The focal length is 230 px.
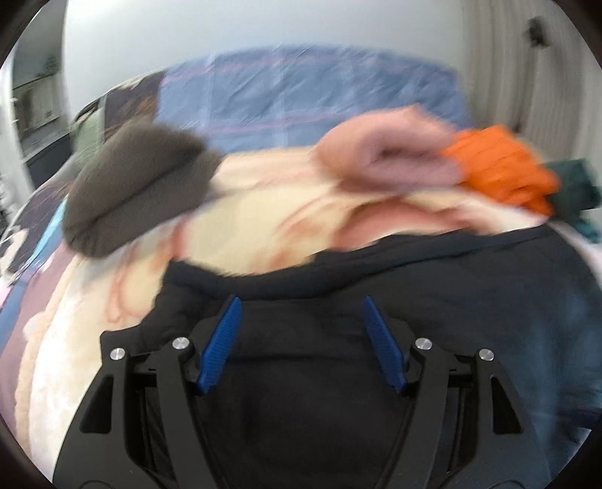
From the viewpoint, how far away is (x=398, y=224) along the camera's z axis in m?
0.27

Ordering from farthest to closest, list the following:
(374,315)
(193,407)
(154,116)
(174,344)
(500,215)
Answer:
1. (154,116)
2. (500,215)
3. (374,315)
4. (174,344)
5. (193,407)

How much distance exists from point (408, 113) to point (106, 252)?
563mm

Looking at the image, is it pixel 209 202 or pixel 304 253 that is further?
pixel 209 202

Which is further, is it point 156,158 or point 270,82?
point 270,82

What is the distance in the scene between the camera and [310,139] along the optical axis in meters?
0.85

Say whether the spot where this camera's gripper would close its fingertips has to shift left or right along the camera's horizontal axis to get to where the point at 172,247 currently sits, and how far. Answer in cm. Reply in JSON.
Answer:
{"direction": "left", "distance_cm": 15.4}

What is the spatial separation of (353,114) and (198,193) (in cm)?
79.7

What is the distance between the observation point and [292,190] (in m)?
0.33

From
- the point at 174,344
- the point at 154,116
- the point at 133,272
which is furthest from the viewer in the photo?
the point at 154,116

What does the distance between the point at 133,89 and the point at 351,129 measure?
115.1cm

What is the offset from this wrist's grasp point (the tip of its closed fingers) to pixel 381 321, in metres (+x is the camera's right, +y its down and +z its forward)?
(0.035, 0.001, -0.037)

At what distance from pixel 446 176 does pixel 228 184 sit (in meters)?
0.46

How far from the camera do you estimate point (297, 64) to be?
79.8 centimetres

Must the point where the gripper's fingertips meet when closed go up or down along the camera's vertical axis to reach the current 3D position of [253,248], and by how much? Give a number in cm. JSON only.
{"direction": "up", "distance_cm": 2.6}

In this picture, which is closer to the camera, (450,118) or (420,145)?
(420,145)

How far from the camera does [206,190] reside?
31.0cm

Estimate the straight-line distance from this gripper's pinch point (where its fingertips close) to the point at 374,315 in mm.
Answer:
45

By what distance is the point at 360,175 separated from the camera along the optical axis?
0.33 meters

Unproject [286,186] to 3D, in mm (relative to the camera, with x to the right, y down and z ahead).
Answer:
(-25, -83, 352)

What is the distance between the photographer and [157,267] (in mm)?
221

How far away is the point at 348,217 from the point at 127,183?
29.4 centimetres

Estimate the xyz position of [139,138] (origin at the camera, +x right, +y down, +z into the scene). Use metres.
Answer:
(-0.201, -0.125, 0.212)

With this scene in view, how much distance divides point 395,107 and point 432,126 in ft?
2.29

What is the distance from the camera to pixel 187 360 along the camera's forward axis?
2.72 inches

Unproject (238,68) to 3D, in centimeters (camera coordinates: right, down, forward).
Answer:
(-28.0, -75.0, 77.8)

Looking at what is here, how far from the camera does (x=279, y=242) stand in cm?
25.1
